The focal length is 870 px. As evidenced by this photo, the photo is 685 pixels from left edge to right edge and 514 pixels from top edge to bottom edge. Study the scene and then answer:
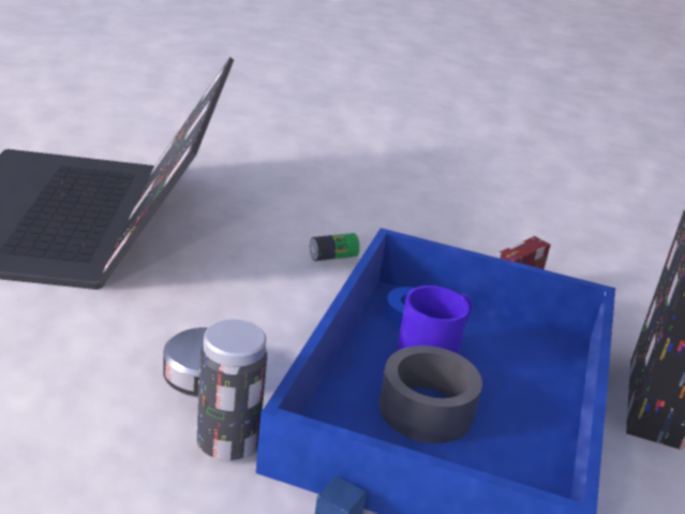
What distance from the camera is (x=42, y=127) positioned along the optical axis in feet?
4.755

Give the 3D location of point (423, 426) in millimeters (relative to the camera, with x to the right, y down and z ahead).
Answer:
(82, 170, 871)

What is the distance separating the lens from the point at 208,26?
6.795 ft

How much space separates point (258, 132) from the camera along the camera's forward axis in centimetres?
154.1

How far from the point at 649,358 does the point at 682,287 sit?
0.107 metres

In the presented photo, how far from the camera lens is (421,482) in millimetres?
761

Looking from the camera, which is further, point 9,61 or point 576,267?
point 9,61

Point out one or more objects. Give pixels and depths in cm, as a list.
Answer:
- laptop [87, 205]: 120.7 cm
- jar [231, 388]: 77.9 cm
- mug [432, 328]: 94.1 cm

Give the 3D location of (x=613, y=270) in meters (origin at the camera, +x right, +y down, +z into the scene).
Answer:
(0.391, 0.020, 1.252)

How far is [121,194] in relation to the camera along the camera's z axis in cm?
124.6

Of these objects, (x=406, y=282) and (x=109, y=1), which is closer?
(x=406, y=282)

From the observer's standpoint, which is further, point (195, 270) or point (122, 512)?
point (195, 270)

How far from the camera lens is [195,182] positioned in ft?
4.387

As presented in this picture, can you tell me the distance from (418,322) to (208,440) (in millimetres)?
266

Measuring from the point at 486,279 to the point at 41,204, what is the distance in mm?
611

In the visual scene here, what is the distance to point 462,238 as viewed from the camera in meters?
1.283

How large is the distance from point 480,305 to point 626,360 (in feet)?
0.618

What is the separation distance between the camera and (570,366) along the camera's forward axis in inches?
40.46
